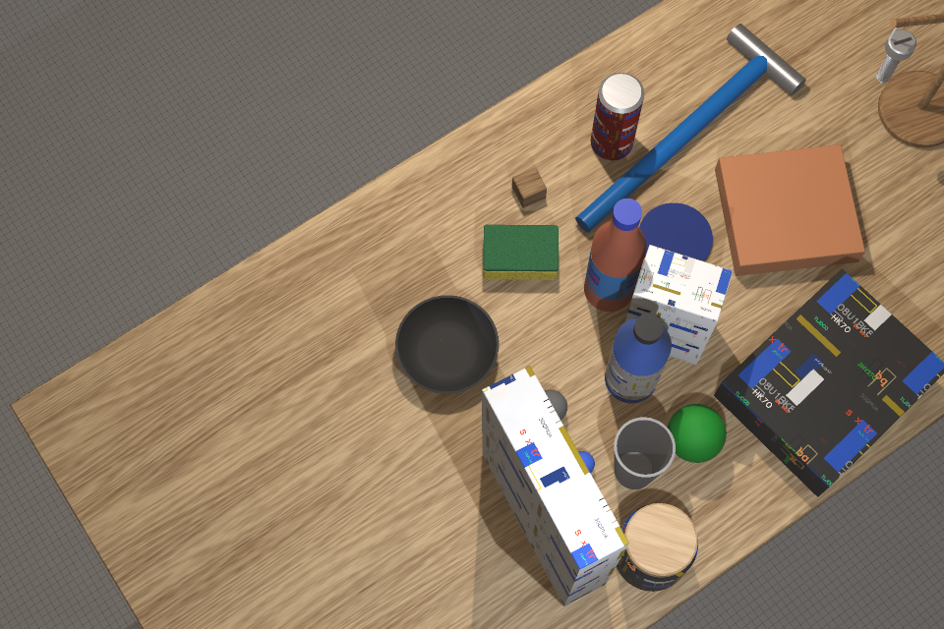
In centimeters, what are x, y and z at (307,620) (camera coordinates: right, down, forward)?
(-18.2, 33.9, 153.4)

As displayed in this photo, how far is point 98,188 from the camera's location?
8.769ft

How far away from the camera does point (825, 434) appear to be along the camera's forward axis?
5.040 feet

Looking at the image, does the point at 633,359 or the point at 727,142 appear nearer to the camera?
the point at 633,359

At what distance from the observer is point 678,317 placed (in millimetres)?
1505

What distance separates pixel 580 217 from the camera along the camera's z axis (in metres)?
1.66

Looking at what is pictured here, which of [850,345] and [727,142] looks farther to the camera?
[727,142]

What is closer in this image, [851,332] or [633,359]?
[633,359]

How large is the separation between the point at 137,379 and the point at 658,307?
2.016ft

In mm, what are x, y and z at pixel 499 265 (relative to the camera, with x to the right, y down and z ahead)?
(32, -57, 1632)

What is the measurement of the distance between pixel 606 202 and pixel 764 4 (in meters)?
0.36

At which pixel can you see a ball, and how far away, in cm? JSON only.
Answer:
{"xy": [697, 432], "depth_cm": 153.2}

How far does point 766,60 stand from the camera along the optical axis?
1.73 m

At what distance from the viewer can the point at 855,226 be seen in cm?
164.4

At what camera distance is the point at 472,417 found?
1.61 m

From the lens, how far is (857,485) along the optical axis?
2471 mm

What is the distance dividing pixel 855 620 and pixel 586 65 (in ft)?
3.87

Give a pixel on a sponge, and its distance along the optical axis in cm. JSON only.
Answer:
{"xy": [521, 252], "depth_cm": 163.7}

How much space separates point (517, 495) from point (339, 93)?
57.17 inches
